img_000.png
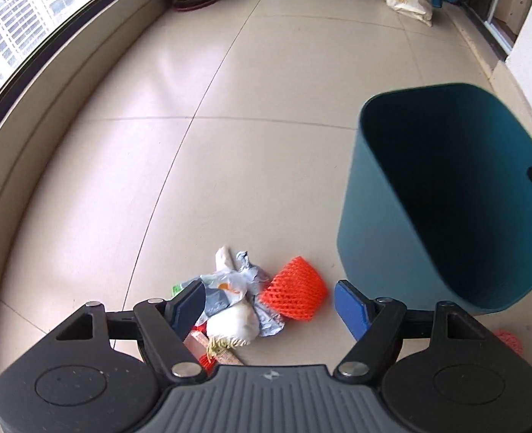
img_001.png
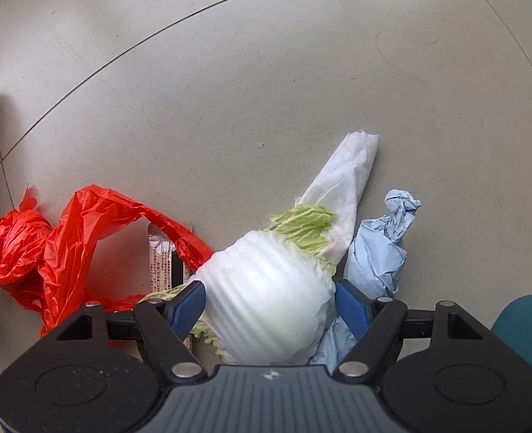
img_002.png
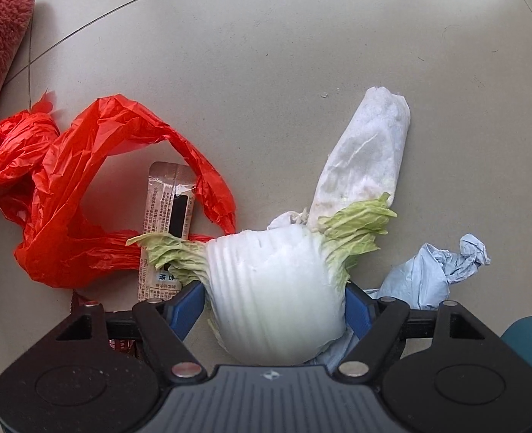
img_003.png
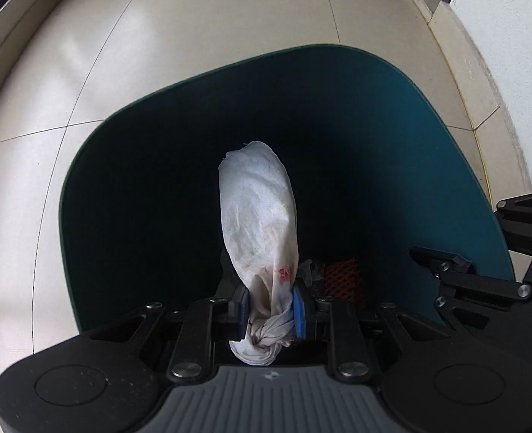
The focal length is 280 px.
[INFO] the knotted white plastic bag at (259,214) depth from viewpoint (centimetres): 14.2
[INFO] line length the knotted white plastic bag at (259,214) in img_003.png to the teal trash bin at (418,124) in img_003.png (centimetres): 10.8
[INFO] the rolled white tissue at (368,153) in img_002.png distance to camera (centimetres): 14.1
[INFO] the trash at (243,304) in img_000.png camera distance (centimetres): 39.6
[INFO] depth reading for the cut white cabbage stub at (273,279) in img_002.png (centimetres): 12.1
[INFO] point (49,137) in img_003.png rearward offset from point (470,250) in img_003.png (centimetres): 31.7
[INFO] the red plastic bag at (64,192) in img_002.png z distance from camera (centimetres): 12.2
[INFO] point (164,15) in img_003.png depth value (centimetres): 53.7
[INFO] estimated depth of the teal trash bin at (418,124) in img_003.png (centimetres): 14.6
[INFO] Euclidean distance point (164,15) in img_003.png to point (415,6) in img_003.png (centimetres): 67.0
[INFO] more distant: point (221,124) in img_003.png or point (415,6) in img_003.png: point (415,6) in img_003.png
